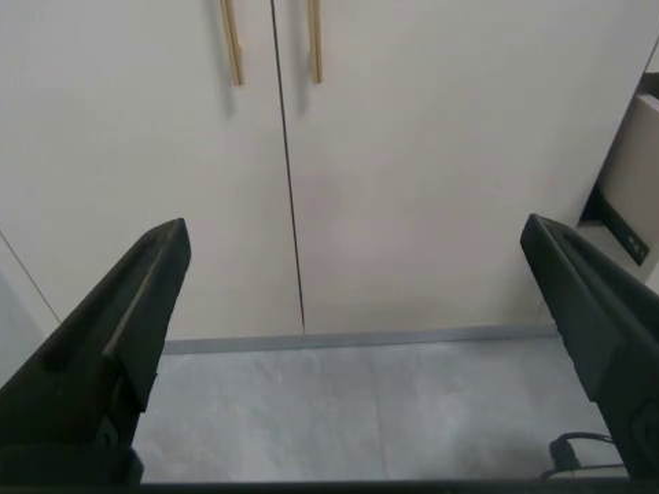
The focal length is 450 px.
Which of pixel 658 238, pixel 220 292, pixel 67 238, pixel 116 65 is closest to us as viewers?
pixel 116 65

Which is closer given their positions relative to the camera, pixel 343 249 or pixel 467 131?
pixel 467 131

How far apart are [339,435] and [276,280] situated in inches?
11.36

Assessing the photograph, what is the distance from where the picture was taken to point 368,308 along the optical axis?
718 mm

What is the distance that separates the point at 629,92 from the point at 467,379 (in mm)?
520

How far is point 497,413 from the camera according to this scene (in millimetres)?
756

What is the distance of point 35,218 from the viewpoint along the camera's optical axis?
547 millimetres

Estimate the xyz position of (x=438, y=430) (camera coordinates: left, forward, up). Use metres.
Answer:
(-0.181, 0.738, -0.305)

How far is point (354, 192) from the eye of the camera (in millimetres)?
566

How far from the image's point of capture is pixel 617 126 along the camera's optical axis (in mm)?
530

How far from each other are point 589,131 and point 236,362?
0.672m

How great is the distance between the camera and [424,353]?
0.848m

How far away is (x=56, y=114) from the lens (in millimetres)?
465

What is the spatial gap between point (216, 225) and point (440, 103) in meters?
0.312

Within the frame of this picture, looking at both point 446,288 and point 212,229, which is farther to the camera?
point 446,288

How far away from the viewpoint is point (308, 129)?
50.4cm

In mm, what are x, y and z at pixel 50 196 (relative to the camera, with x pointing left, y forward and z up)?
(335, 529, 60)

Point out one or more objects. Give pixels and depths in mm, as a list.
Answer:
- cabinet doors (438, 163): 547 mm
